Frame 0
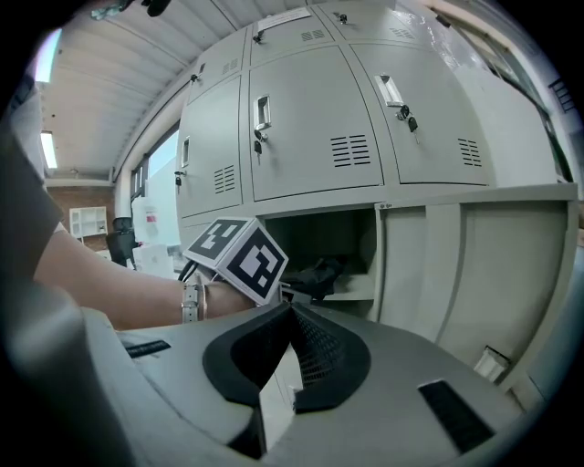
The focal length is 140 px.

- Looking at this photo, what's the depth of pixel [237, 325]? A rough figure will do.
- 0.07 m
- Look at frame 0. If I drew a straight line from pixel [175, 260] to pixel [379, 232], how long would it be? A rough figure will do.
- 2.25 m
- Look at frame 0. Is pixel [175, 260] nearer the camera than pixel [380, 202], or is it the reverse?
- pixel [380, 202]
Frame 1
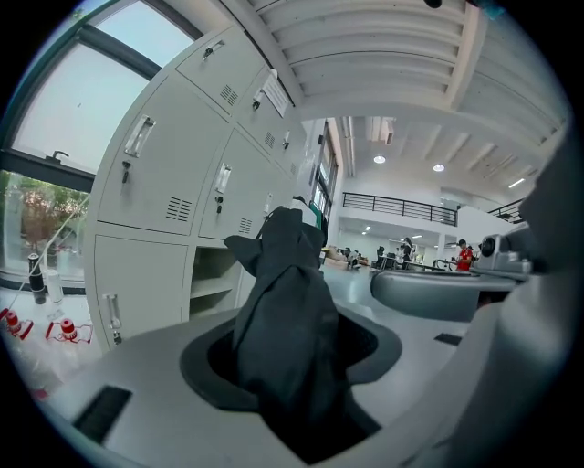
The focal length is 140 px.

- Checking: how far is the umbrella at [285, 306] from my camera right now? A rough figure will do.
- 0.07 m
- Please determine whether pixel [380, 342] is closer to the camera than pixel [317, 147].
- yes
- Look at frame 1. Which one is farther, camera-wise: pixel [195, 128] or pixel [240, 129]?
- pixel [240, 129]
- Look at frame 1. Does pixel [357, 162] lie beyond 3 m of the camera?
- yes
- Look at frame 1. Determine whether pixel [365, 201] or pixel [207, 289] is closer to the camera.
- pixel [207, 289]
